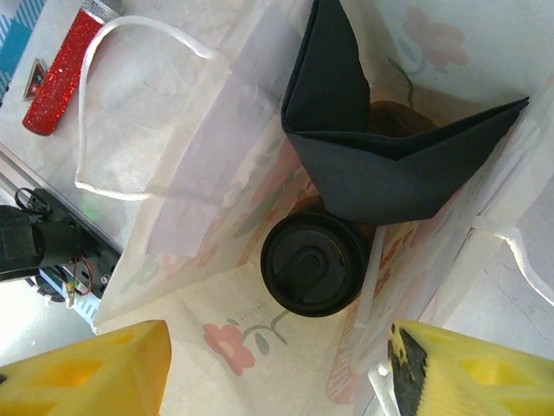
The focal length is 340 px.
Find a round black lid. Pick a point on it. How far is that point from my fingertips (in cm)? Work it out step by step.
Where the fingertips would meet: at (278, 337), depth ≈ 9.3 cm
Round black lid: at (314, 256), depth ≈ 26.8 cm
Ahead = object depth - fingertip depth = 26.8 - 9.3 = 17.5 cm
Right of the fingertips ≈ 3.1 cm
Down from the fingertips ≈ 0.2 cm
Distance = √(ahead² + right² + down²) = √(17.5² + 3.1² + 0.2²) = 17.8 cm
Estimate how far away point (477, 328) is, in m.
0.347
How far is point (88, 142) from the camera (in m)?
0.498
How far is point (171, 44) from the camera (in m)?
0.453
